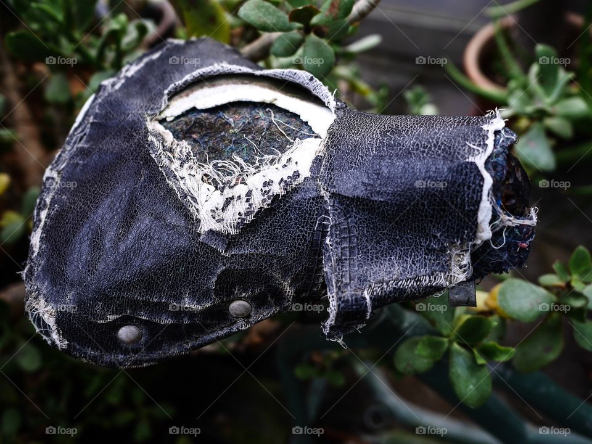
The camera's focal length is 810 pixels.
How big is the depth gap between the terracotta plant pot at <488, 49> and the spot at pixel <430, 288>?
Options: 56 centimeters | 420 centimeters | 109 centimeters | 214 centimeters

56 centimeters

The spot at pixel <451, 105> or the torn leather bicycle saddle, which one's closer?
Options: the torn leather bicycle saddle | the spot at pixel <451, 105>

the torn leather bicycle saddle

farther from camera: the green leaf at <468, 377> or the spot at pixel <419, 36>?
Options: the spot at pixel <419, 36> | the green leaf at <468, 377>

the spot at pixel <419, 36>

